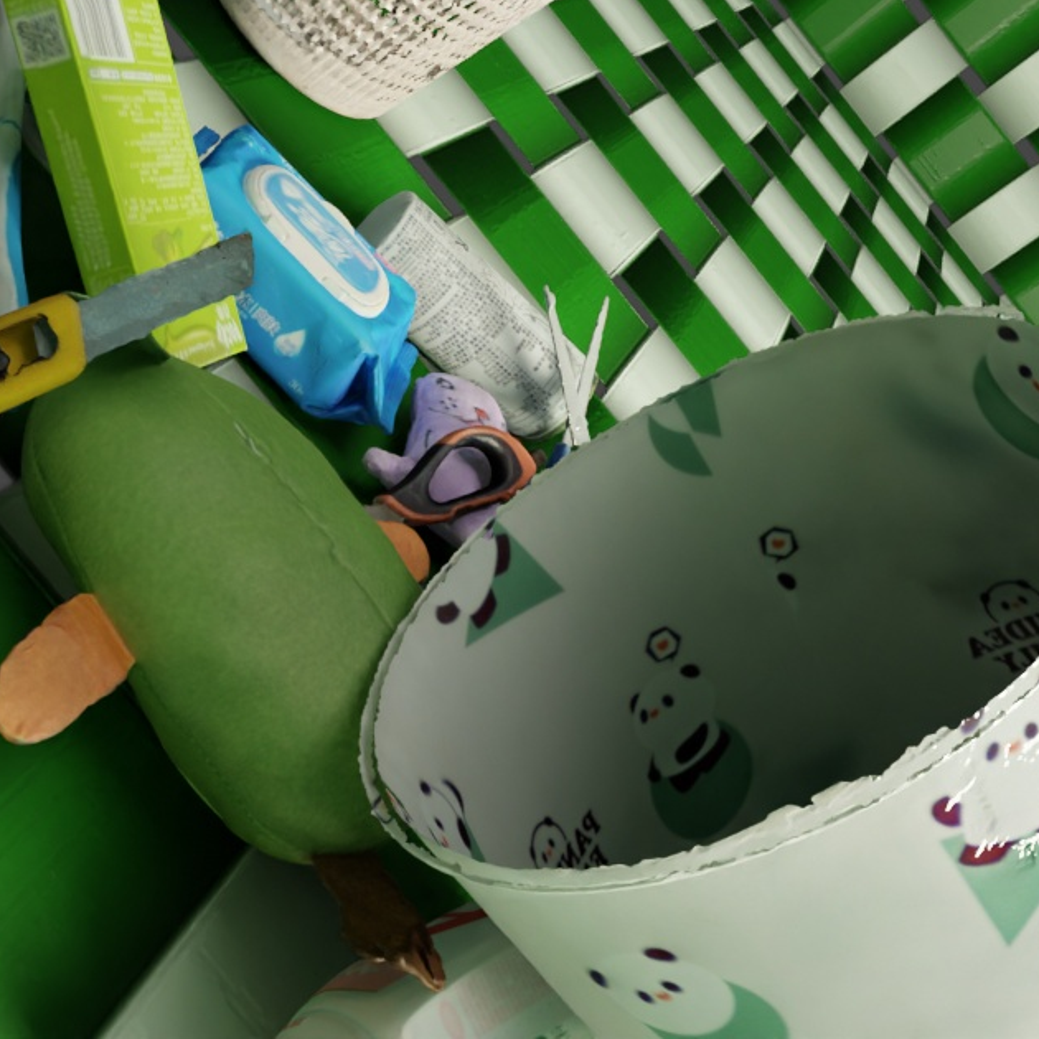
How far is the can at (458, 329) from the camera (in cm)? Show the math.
Endpoints: (359, 224), (566, 403)
True size ≈ 14.5 cm
Size in pixels = sqrt((566 - 359)^2 + (403 - 224)^2) = 274 px
Focal length ≈ 1510 px
Distance = focal length * true size / size in pixels = 1510 * 14.5 / 274 = 79.9 cm
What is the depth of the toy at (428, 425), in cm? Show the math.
Endpoints: (465, 379), (387, 489)
True size ≈ 6.4 cm
Size in pixels = sqrt((465 - 387)^2 + (489 - 379)^2) = 135 px
Distance = focal length * true size / size in pixels = 1510 * 6.4 / 135 = 71.6 cm
